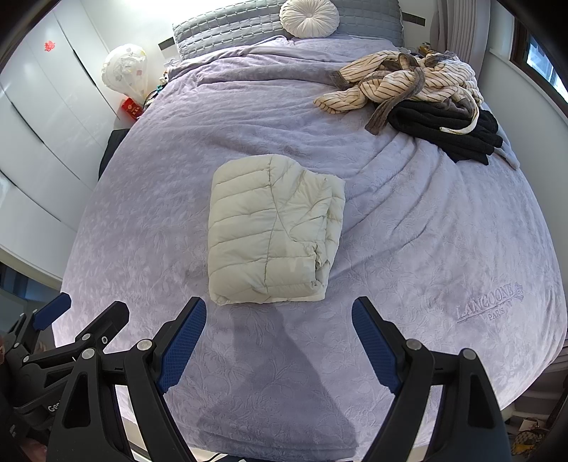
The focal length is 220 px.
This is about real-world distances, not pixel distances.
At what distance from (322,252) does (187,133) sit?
0.673m

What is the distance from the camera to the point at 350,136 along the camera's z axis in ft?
1.736

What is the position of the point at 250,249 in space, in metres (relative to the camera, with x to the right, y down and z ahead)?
(-0.051, 0.016, 0.357)

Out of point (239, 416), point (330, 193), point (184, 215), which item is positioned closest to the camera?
point (239, 416)

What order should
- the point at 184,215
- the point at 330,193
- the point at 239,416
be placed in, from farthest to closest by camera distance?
the point at 184,215 → the point at 330,193 → the point at 239,416

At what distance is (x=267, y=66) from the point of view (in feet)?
2.498

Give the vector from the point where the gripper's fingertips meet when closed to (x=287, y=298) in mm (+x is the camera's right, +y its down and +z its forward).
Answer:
(7, 59, 220)

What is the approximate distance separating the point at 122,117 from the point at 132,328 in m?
2.202

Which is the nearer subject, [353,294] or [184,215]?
[353,294]

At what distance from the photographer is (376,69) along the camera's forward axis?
0.512 m

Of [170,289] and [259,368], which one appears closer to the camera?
[259,368]

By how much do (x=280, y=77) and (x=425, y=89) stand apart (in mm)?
601

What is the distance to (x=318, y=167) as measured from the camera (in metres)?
0.496

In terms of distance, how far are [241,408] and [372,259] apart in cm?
34.5

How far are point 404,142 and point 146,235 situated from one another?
731 millimetres

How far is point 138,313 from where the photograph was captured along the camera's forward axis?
0.410m

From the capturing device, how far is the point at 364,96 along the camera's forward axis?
0.518 m

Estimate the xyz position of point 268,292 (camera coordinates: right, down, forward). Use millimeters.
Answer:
(-21, 85, 346)

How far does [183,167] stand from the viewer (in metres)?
0.596

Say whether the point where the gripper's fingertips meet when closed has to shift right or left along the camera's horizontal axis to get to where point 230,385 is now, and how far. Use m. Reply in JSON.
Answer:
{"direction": "left", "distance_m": 0.087}

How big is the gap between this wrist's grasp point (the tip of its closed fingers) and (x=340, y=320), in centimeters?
22.9

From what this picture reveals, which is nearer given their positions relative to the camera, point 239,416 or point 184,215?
point 239,416

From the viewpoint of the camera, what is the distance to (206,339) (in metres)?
0.347

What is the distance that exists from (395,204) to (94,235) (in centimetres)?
91.0

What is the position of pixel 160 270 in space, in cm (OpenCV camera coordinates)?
(-28.2, 7.3, 44.9)

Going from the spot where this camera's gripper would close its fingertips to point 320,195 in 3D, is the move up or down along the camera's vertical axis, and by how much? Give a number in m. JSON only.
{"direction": "up", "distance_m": 0.116}

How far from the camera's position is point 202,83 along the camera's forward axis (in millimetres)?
928
